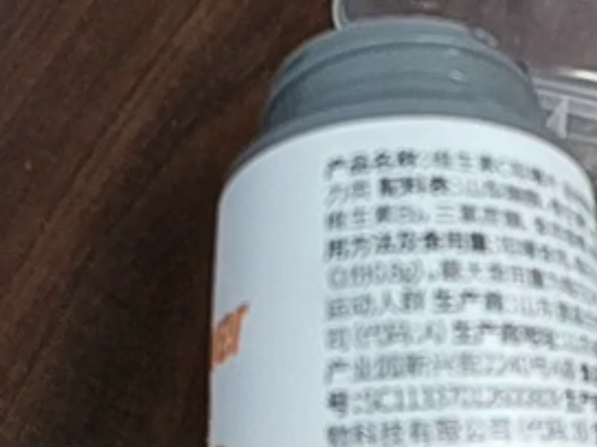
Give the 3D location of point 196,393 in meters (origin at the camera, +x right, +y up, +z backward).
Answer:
(-0.022, -0.036, -0.154)

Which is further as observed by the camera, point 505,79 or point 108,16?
point 108,16

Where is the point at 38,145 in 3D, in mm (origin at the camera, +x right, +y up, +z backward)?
(-63, 18, -170)

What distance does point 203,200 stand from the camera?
16.5cm

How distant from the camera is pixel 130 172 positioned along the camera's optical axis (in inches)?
6.58

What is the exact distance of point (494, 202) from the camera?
7.6cm

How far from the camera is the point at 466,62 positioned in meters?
0.090

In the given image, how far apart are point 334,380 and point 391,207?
19 millimetres

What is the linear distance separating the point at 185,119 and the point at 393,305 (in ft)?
0.358

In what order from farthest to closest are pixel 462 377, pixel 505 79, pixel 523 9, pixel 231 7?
pixel 231 7 > pixel 523 9 > pixel 505 79 > pixel 462 377

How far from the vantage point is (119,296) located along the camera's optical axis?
160 millimetres

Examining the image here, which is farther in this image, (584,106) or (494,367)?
(584,106)

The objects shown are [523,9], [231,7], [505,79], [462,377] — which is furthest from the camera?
[231,7]

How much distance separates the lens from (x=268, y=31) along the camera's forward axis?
0.174 meters

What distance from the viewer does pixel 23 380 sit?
0.157 meters

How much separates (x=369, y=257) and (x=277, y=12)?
0.115 meters

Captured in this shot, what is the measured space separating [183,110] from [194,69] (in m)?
0.011

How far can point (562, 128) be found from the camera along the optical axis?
152 millimetres

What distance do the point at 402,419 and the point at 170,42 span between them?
0.431 feet

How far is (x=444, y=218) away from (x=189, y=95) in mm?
108

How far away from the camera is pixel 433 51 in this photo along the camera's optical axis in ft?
0.296

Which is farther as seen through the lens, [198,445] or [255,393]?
[198,445]

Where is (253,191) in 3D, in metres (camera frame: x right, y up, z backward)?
(-0.005, 0.004, -0.086)
